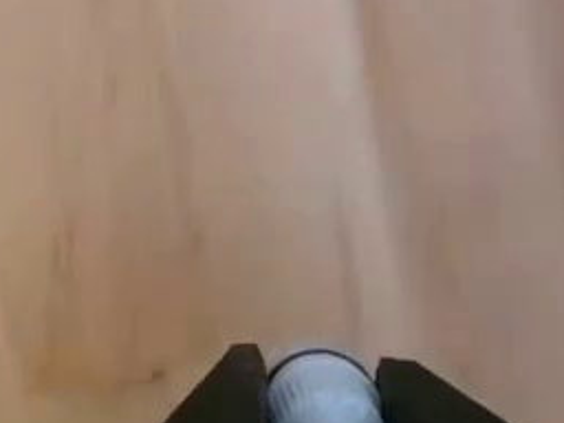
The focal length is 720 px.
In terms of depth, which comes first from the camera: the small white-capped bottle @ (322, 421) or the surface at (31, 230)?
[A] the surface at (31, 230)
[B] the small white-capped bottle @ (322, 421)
[B] the small white-capped bottle @ (322, 421)

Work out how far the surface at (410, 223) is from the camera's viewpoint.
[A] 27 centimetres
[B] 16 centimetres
[B] 16 centimetres

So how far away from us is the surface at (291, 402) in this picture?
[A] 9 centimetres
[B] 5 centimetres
[A] 9 centimetres

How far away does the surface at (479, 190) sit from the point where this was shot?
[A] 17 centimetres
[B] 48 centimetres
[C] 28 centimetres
[A] 17 centimetres

